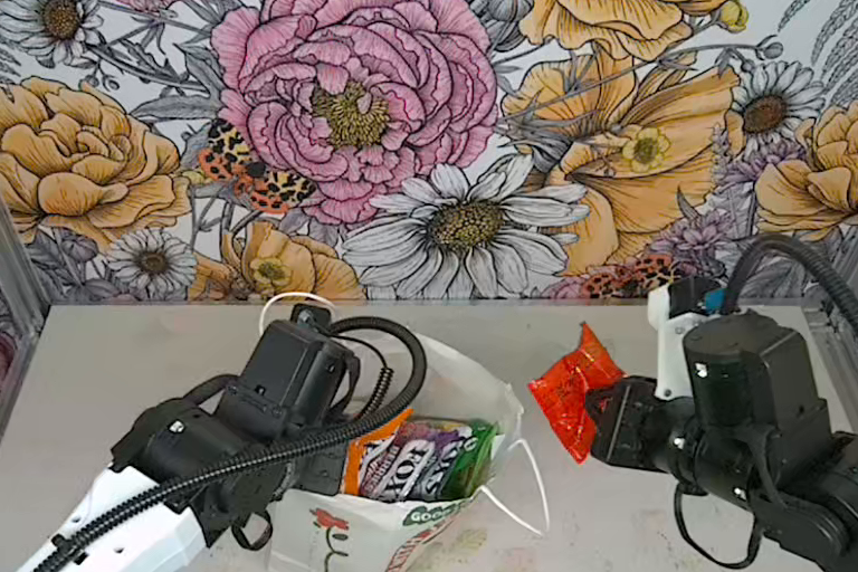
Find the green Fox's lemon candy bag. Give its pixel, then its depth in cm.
(469, 466), 83.4 cm
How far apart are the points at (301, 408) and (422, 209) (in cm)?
62.4
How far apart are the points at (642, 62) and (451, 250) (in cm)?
34.9
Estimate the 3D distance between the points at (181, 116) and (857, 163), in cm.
86.4
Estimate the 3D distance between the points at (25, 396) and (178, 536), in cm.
76.4
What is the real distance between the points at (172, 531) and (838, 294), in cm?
38.6
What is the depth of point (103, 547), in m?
0.467
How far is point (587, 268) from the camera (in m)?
1.234
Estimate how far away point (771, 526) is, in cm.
51.0
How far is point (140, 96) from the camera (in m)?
1.001
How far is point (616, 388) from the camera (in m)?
0.617
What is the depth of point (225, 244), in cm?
118.1
